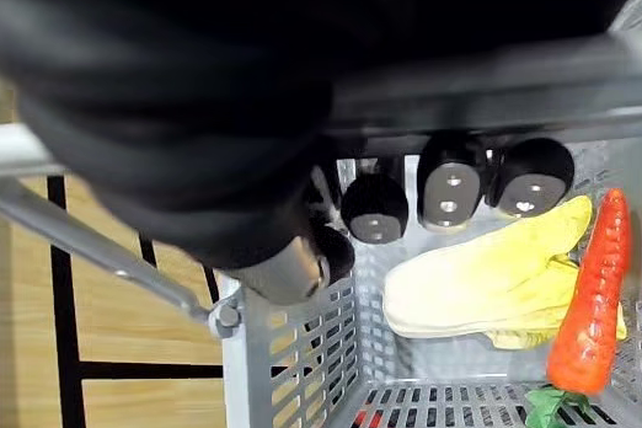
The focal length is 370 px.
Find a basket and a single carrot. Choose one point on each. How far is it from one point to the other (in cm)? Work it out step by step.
Basket: at (290, 363), depth ≈ 21.8 cm
Single carrot: at (590, 301), depth ≈ 25.9 cm
Offset across the image ≈ 20.2 cm
Depth offset = 25.9 - 21.8 = 4.1 cm
Distance = sqrt(offset across the image^2 + depth offset^2) = sqrt(20.2^2 + 4.1^2) = 20.6 cm
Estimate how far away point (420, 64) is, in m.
0.066
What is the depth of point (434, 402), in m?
0.317
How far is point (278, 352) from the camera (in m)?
0.205
